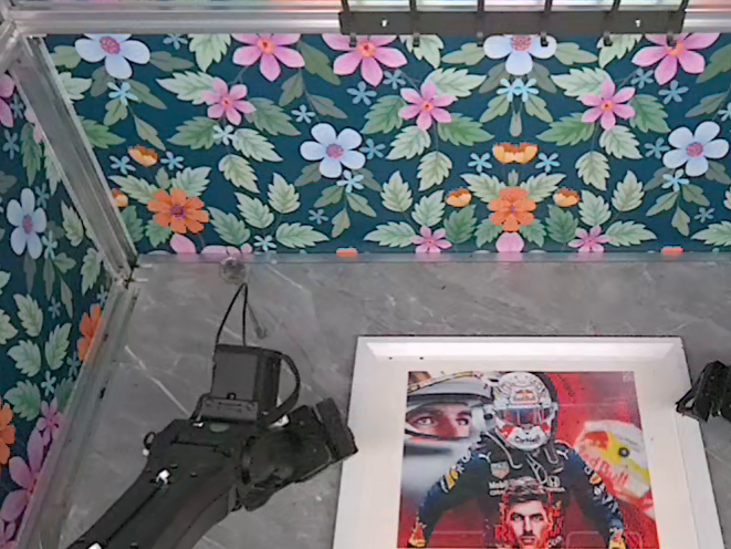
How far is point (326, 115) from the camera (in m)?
1.073
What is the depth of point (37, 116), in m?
1.031
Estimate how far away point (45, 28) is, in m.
0.943
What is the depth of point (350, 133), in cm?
109.4
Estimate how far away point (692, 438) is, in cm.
101.1
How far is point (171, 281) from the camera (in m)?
1.215
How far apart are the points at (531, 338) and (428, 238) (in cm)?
23.7
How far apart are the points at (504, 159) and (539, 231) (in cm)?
14.3
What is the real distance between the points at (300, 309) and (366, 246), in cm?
15.2
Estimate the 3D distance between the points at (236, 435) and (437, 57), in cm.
57.6
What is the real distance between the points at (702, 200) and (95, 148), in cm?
86.0
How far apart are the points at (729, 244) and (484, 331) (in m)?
0.414
